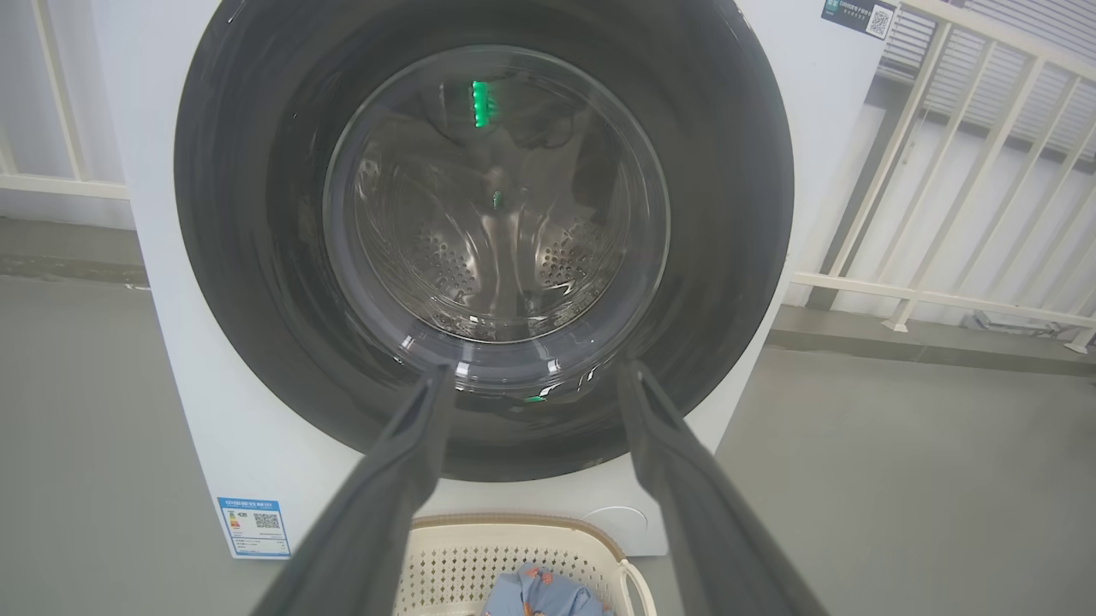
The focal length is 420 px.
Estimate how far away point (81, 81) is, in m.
0.827
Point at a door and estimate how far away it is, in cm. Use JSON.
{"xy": [728, 214], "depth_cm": 33.0}
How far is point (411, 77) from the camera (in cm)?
30.0
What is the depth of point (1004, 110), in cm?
104.6
